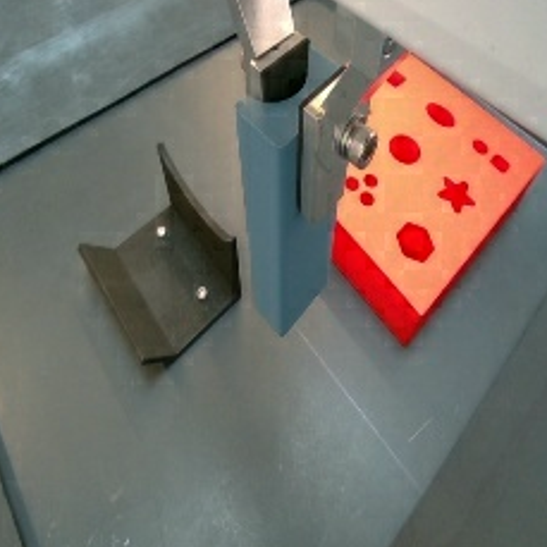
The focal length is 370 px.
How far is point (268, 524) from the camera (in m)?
0.29
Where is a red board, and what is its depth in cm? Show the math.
Position in the image: (445, 173)
Endpoints: (344, 276), (476, 104)
Span in the image = √((476 − 344)² + (276 − 104)²) = 217 px
True span ≈ 23.4 cm
Distance from the camera = focal length × true span ÷ span in the image = 370 × 23.4 ÷ 217 = 39.9 cm
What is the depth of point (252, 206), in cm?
16.0
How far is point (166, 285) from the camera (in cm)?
37.5
